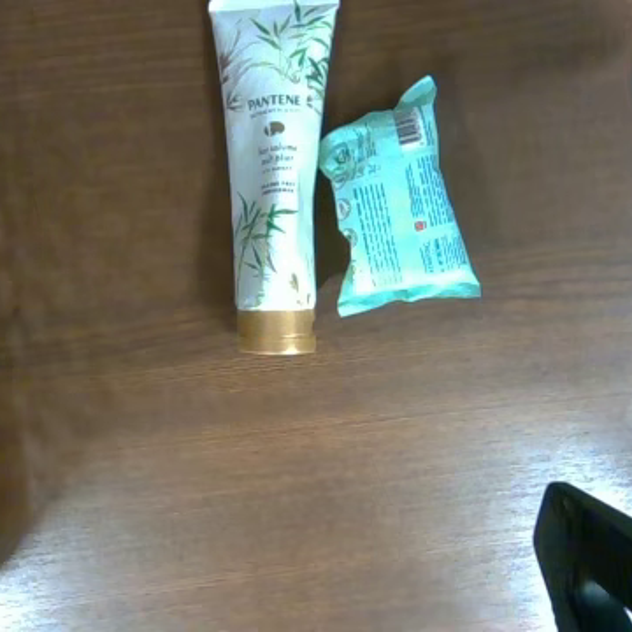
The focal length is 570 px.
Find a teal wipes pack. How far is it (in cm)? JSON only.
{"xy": [408, 265], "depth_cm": 33.4}
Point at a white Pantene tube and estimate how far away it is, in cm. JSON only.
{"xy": [271, 32], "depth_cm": 32.7}
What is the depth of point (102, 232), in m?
0.367
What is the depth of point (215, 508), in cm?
39.8
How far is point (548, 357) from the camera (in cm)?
38.2
